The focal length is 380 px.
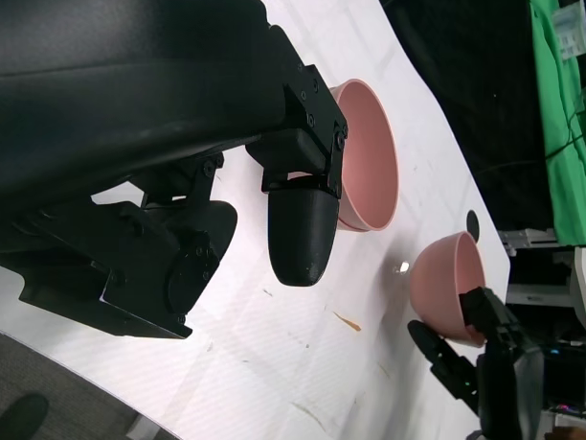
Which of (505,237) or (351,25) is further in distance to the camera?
(505,237)

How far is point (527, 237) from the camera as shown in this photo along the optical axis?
109.1 cm

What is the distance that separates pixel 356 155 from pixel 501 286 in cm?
52.8

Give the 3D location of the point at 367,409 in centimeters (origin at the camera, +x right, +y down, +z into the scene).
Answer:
(7.4, 18.9, 37.5)

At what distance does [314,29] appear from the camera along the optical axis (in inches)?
15.41

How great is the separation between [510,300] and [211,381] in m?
1.43

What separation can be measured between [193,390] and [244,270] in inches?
3.50

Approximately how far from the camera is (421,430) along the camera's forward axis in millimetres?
446

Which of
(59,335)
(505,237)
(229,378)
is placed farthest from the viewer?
(505,237)

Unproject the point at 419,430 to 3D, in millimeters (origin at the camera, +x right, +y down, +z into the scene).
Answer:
(149, 248, 442)

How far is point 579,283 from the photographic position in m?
1.16

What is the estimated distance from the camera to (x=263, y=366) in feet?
0.95

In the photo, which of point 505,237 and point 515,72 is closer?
point 515,72

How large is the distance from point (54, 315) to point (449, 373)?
13.27 inches

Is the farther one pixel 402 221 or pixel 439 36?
pixel 439 36

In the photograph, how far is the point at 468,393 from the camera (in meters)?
0.35

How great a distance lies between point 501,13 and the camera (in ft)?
2.43

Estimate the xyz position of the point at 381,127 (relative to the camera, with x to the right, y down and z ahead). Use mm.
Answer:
(80, -83, 342)

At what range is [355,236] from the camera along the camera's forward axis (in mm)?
400

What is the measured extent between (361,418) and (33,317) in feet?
0.99

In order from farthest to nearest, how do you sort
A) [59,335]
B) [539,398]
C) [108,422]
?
[108,422], [539,398], [59,335]

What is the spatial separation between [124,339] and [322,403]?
0.19 metres

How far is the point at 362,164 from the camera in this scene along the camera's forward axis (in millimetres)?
357
